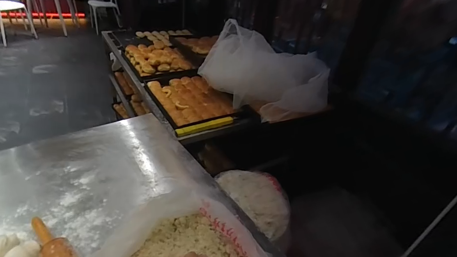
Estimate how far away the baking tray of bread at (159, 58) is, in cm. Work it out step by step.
Edges: (125, 49), (195, 68)
Real span ≈ 40.6 cm
Apparent span = sqrt((195 - 125)^2 + (68 - 49)^2) = 73 px
Focal length ≈ 250 px
Distance from the camera = focal length * real span / apparent span = 250 * 40.6 / 73 = 139.0 cm
